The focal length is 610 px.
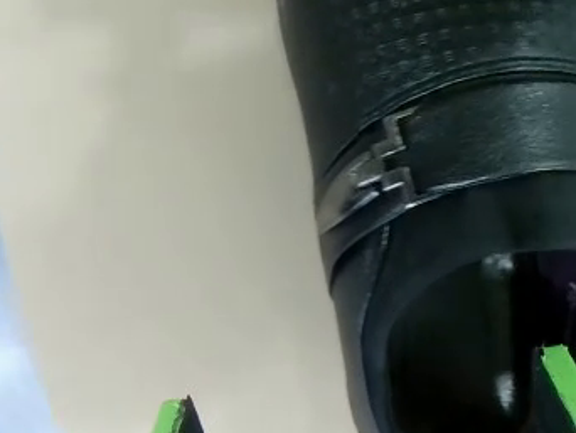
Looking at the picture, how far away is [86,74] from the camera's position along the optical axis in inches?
7.86

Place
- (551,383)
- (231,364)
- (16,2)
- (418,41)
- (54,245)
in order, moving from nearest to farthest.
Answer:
(551,383), (418,41), (16,2), (54,245), (231,364)

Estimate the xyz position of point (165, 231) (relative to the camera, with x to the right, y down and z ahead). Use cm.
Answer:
(-4.5, 0.6, 22.3)

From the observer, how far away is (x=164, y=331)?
239 mm

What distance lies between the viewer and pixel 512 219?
0.406ft

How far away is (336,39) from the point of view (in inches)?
6.23

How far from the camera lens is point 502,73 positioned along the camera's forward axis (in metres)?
0.131

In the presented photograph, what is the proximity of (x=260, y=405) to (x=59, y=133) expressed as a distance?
13.9cm

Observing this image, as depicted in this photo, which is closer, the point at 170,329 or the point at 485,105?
the point at 485,105

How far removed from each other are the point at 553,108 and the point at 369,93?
0.046 meters

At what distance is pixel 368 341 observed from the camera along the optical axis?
15.5 centimetres

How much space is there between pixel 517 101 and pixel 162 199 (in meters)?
0.134

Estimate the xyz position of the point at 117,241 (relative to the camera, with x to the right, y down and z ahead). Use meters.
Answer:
(-0.064, 0.010, 0.223)

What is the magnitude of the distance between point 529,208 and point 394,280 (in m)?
0.036

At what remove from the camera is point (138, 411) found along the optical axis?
253 millimetres

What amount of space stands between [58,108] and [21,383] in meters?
1.329

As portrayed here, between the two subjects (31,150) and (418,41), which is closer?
(418,41)

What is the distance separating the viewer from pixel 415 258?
0.136 meters

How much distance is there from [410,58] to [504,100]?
0.026 m

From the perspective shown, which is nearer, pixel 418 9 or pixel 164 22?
pixel 418 9

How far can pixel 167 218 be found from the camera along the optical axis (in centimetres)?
22.1

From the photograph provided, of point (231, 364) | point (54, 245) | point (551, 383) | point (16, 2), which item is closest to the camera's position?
point (551, 383)

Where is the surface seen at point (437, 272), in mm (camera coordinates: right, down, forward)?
(33, 12, 132)
